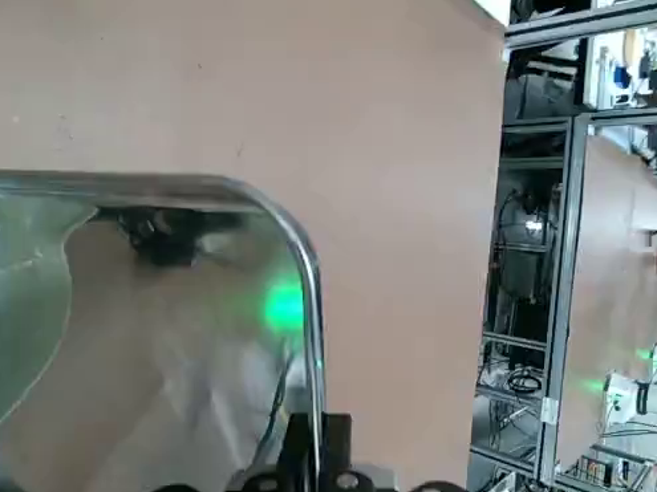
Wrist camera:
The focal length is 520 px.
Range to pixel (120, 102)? about 48.9 centimetres
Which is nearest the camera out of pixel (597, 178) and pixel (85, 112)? pixel (85, 112)
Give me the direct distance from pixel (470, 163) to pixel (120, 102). about 69.5 centimetres
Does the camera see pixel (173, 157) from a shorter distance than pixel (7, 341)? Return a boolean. false
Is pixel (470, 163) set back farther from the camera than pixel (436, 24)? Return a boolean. true
